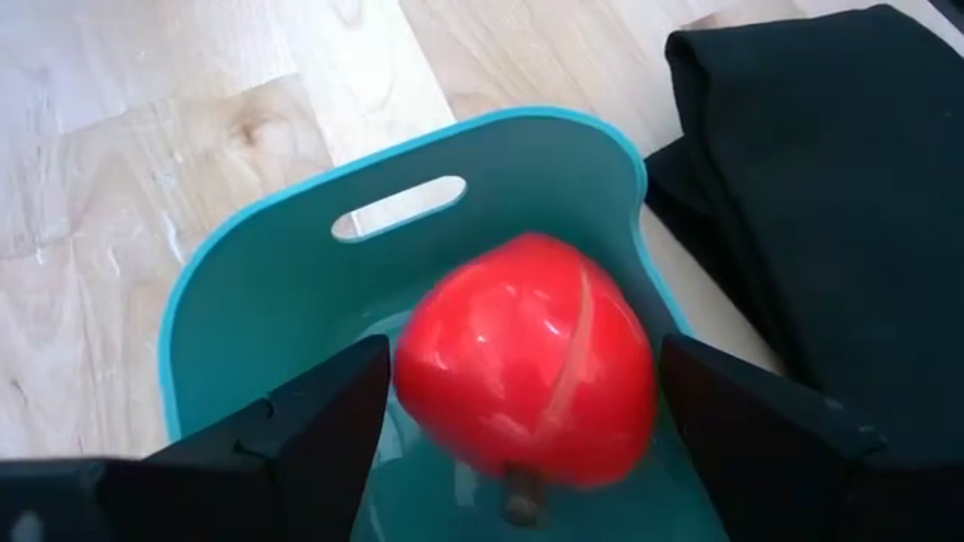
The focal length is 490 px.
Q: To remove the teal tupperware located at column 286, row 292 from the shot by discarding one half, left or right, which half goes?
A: left
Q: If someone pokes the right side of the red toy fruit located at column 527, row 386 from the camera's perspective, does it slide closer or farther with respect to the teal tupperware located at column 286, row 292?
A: closer
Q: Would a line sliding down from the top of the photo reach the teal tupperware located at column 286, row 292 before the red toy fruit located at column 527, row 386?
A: yes
